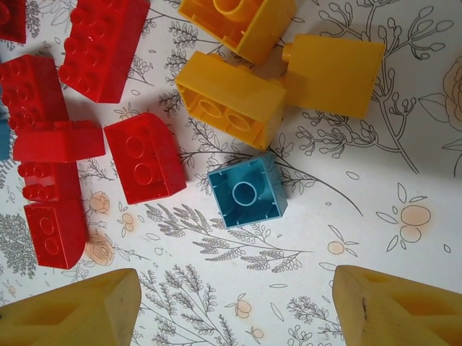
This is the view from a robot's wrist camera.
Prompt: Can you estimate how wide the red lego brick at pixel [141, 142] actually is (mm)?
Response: around 36 mm

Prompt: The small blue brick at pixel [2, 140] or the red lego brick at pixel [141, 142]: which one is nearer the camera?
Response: the red lego brick

